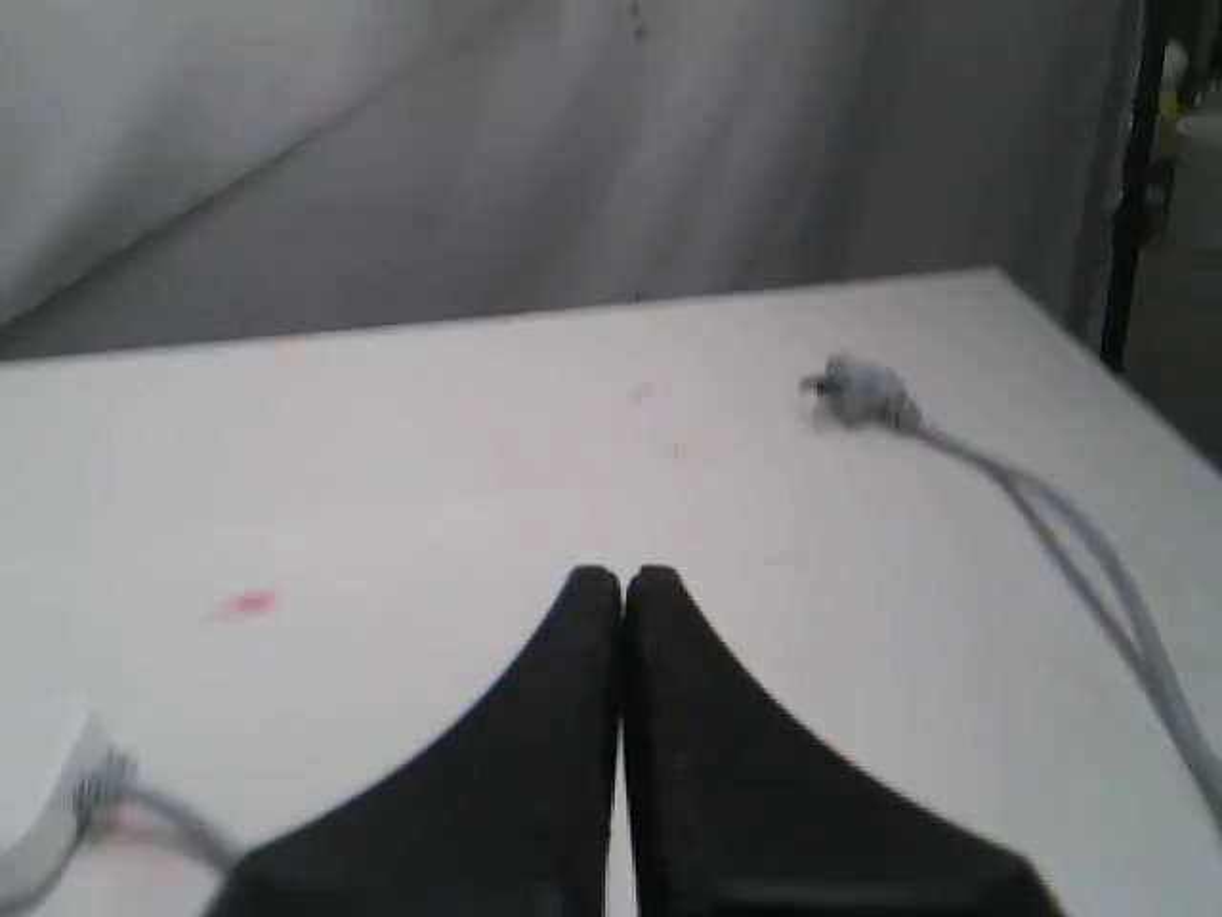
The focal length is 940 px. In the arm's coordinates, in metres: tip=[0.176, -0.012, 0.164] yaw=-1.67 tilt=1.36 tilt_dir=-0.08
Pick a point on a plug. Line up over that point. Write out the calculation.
Plug: pixel (860, 392)
Spot straight below the gripper: below the picture
Offset right in the picture ~ 0.127 m
Offset up in the picture ~ 0.363 m
Picture right, in the arm's axes = (cos(yaw), sin(yaw)) = (cos(-1.67), sin(-1.67)) = (-0.099, -0.995)
Picture up, in the arm's axes = (-sin(yaw), cos(yaw)) = (0.995, -0.099)
Move = offset right * picture right + offset up * picture up = 0.127 * (-0.099, -0.995) + 0.363 * (0.995, -0.099) = (0.349, -0.162) m
Target = tip + move = (0.176, -0.012) + (0.349, -0.162) = (0.525, -0.174) m
Length of the move = sqrt(0.349**2 + (-0.162)**2) = 0.385 m
Already lined up (within 0.02 m)? 0.385 >= 0.02, so no
